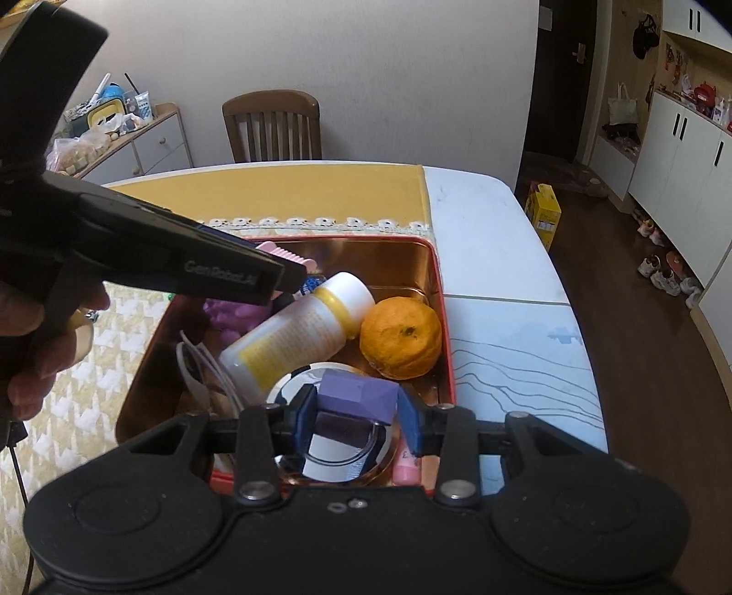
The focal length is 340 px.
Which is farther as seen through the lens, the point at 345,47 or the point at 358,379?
the point at 345,47

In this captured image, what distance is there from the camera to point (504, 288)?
0.303 m

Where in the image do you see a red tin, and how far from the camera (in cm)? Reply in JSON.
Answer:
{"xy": [448, 365], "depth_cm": 17.4}

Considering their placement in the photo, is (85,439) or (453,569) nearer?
(453,569)

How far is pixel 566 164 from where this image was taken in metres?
2.300

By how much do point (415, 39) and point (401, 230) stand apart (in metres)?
0.910

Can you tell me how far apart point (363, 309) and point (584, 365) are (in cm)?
19.2

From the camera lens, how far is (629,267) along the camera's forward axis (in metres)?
1.456

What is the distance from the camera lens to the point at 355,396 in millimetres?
137

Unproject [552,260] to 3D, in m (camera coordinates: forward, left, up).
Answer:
(1.484, -0.959, 0.255)

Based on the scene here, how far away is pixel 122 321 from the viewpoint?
289mm

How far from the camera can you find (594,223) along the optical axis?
1.749 metres

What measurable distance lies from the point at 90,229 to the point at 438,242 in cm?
32.5

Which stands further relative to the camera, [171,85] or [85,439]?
[171,85]

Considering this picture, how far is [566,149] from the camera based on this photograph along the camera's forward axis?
230.6 cm

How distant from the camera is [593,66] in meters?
1.676

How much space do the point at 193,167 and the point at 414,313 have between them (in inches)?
54.64

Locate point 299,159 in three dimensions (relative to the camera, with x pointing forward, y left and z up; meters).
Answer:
(1.065, 0.204, 0.520)

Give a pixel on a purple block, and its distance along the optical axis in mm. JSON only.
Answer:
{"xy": [357, 396], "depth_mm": 137}
